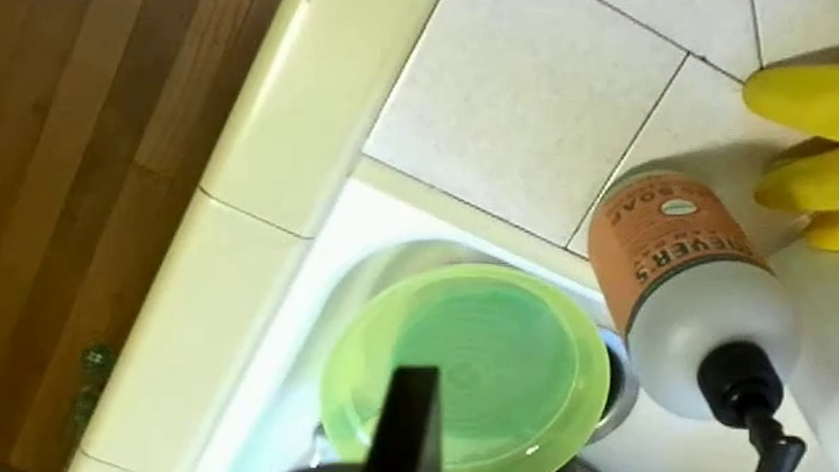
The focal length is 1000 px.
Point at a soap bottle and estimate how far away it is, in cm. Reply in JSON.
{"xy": [700, 308], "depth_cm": 36.4}
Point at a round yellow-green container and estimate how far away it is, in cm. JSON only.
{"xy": [476, 321], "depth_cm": 62.7}
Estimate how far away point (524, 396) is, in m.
0.661
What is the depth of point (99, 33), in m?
1.252
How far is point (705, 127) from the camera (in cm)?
45.3
